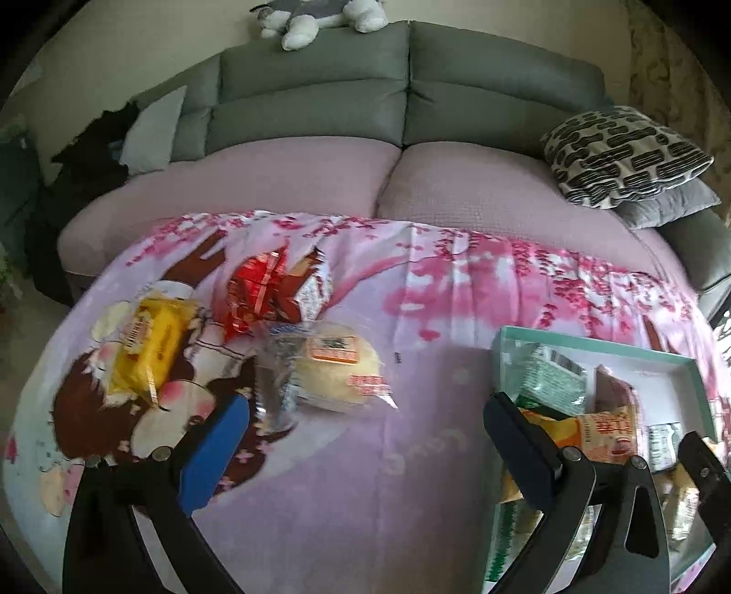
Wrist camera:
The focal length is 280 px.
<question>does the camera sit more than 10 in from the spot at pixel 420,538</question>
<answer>no</answer>
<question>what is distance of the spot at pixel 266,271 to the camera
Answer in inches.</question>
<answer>approximately 8.1 in</answer>
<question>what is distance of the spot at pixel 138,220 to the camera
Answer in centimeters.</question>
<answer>approximately 50.0 cm</answer>
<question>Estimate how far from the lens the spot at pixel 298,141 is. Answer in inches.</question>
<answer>approximately 28.0 in</answer>
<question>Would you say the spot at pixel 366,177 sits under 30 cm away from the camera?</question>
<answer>no</answer>
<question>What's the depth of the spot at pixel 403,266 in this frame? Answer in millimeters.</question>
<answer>approximately 284 mm</answer>
